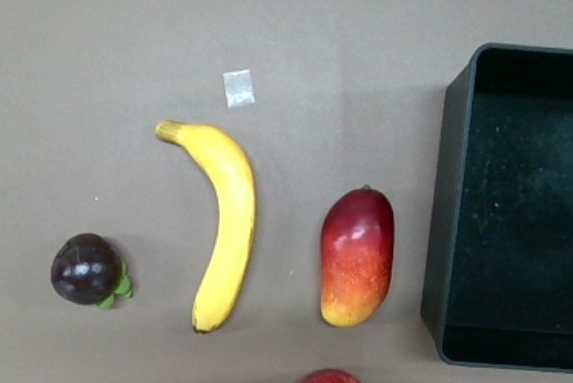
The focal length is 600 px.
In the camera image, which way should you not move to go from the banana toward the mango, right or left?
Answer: Left
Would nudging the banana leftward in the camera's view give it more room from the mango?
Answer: Yes
